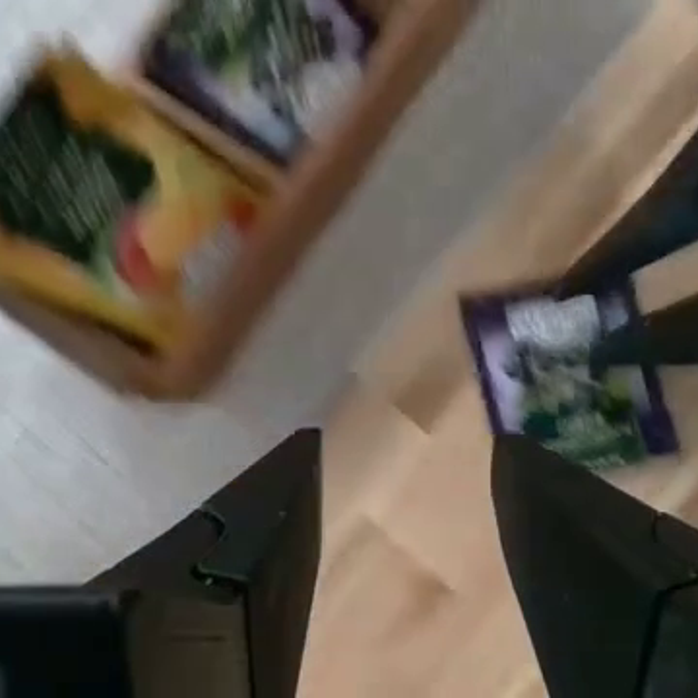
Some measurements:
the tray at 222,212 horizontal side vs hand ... left
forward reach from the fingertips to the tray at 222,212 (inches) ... 4.7
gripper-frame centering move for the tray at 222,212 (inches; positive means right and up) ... [-2.3, 1.1]
